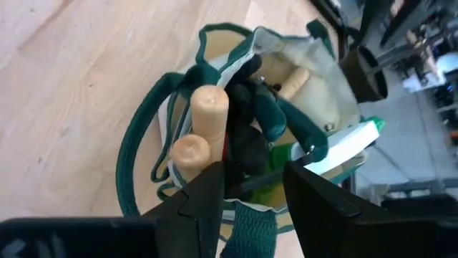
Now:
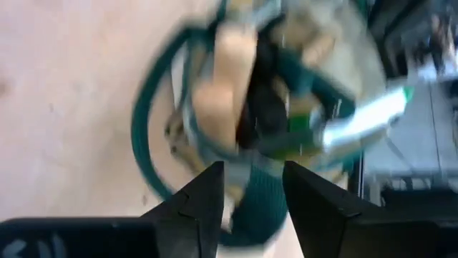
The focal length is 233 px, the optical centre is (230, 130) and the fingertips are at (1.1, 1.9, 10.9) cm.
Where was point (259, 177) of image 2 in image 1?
[246, 212]
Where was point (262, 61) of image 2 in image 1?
[242, 104]
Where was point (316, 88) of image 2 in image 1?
[293, 126]
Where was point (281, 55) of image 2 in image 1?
[258, 97]
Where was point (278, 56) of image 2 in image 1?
[255, 98]
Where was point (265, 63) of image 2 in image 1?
[244, 105]
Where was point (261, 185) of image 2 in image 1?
[248, 219]
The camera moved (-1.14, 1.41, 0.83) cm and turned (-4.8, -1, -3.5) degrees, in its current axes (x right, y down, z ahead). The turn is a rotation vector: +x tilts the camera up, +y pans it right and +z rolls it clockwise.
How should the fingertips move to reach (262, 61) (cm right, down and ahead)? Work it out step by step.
In image 1: (242, 104)
Lens distortion: small
With the camera's turn undone = (242, 104) rotated by (4.8, 1, 3.5) degrees = (248, 85)
Disparity in y = 85 − 61 = 24 px
Pixels from centre = 85 − 130 = -45 px
Depth = (focal length × move down − pixels from centre × move ahead) ÷ disparity = (233 × 1.41 − (-45) × 0.83) ÷ 24 = (328.53 − (-37.35)) ÷ 24 = 365.88 ÷ 24 = 15.2 cm
Right of the camera = (x − centre x) × depth ÷ focal length = (262 − 230) × 15.2 ÷ 233 = 2.1 cm
Down from the camera = (y − centre y) × depth ÷ focal length = (61 − 130) × 15.2 ÷ 233 = -4.5 cm
Offset = (right, down, depth) − fingertips = (2.1, -4.5, 15.2) − (1.1, 1.9, 10.9) = (1.0, -6.4, 4.3) cm
Between the fingers? no
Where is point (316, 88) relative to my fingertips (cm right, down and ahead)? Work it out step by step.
In image 1: (293, 126)
Lens distortion: small
With the camera's turn undone = (293, 126) rotated by (4.8, 1, 3.5) degrees = (298, 110)
Disparity in y = 110 − 88 = 22 px
Pixels from centre = 110 − 130 = -20 px
Depth = (focal length × move down − pixels from centre × move ahead) ÷ disparity = (233 × 1.41 − (-20) × 0.83) ÷ 22 = (328.53 − (-16.6)) ÷ 22 = 345.13 ÷ 22 = 15.7 cm
Right of the camera = (x − centre x) × depth ÷ focal length = (316 − 230) × 15.7 ÷ 233 = 5.8 cm
Down from the camera = (y − centre y) × depth ÷ focal length = (88 − 130) × 15.7 ÷ 233 = -2.8 cm
Offset = (right, down, depth) − fingertips = (5.8, -2.8, 15.7) − (1.1, 1.9, 10.9) = (4.7, -4.7, 4.8) cm
Between the fingers? no
